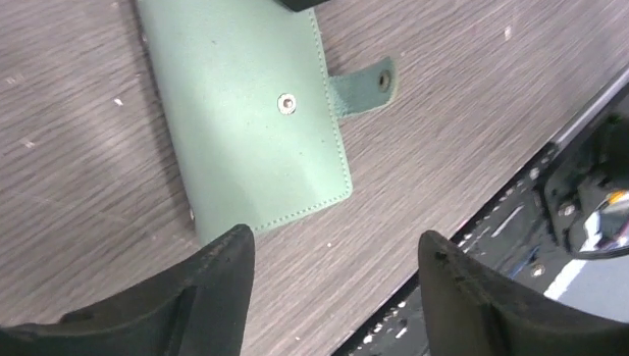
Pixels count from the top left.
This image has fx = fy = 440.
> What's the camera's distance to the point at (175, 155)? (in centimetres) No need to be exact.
19 cm
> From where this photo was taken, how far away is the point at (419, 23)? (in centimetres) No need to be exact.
25 cm
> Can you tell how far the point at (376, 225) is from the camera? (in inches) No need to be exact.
10 in
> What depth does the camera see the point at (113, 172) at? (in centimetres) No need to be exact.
18 cm
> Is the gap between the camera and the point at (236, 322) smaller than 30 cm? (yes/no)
yes
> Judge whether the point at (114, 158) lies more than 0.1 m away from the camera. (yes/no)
yes
